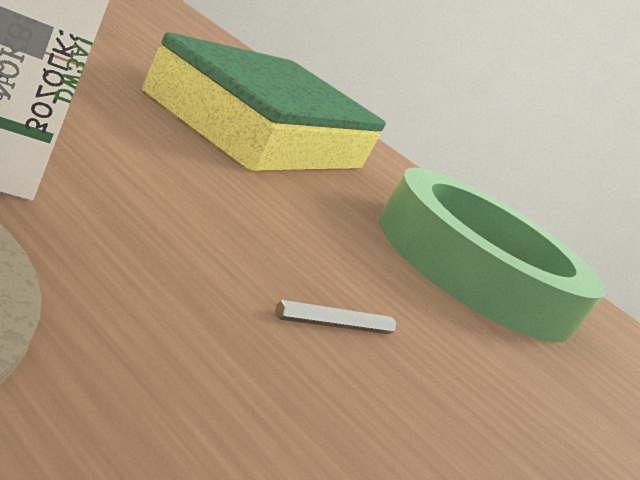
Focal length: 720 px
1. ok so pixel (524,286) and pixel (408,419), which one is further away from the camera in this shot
Pixel (524,286) sits farther back.
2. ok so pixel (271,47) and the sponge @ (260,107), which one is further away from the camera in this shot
Pixel (271,47) sits farther back.
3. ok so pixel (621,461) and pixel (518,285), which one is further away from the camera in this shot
Pixel (518,285) sits farther back.
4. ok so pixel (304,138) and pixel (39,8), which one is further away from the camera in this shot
Pixel (304,138) sits farther back.
